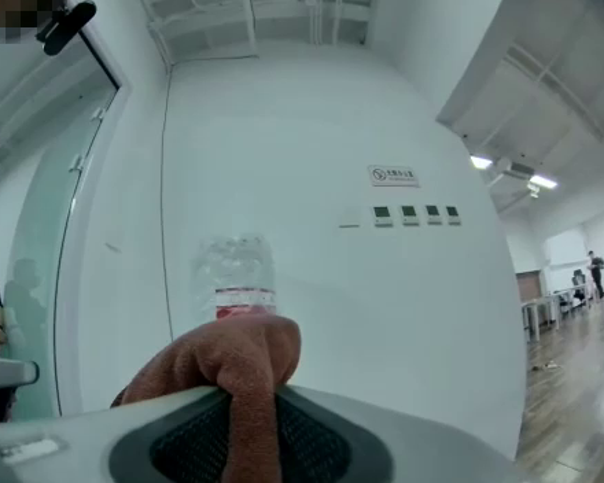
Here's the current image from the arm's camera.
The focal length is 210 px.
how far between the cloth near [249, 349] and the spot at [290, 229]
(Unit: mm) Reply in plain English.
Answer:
My estimate is 749 millimeters.
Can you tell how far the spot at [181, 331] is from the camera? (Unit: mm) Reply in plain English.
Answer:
Depth: 625 millimeters.
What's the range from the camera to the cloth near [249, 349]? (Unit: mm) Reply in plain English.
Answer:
Looks like 86 millimeters.
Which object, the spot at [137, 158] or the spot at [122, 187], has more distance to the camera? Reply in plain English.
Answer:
Probably the spot at [137, 158].
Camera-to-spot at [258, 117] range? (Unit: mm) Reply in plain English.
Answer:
I'd say 1071 millimeters.
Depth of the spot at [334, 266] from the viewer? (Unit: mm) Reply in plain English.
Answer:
I'd estimate 792 millimeters.
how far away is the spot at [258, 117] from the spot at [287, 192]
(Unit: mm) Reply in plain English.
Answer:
Straight line: 532 millimeters.
